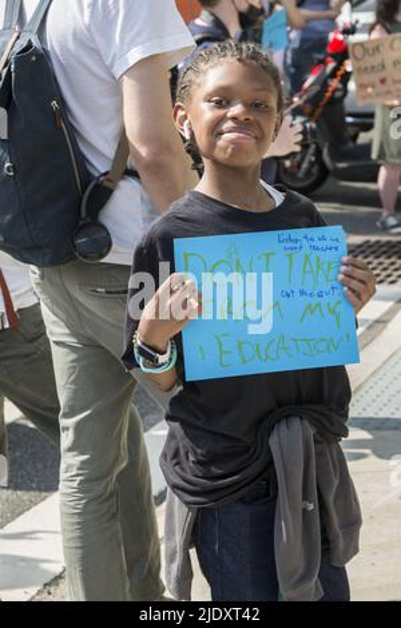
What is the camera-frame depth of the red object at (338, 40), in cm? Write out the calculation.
Edges: (336, 29), (336, 54)
Actual size across the line of sight: about 18.5 cm
Size in pixels = 54 - 29 = 25 px
Focal length: about 1230 px
Depth = focal length * actual size / size in pixels = 1230 * 18.5 / 25 = 910.2 cm
